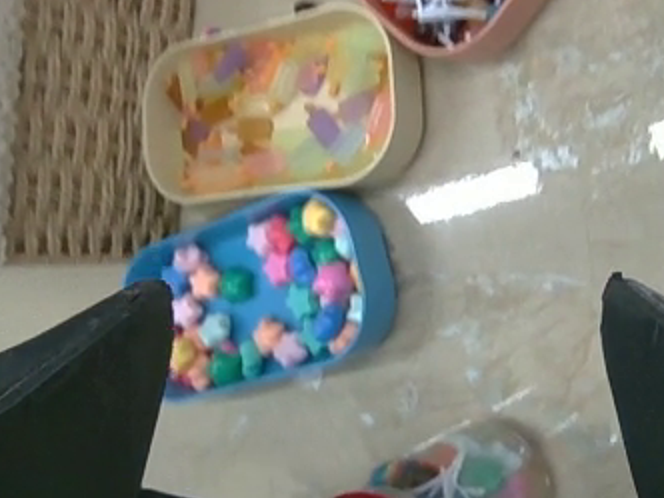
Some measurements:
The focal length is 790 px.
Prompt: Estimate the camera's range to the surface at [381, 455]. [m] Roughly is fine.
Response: 0.48 metres or so.

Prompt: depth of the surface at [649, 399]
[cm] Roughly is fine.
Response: Depth: 12 centimetres.

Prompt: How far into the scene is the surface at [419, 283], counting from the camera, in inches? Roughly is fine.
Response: About 18 inches.

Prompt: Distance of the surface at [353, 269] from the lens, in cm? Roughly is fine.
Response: Its depth is about 46 centimetres.

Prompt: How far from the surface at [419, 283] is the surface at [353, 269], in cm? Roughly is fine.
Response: ~4 centimetres

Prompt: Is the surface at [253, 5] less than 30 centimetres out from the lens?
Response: no

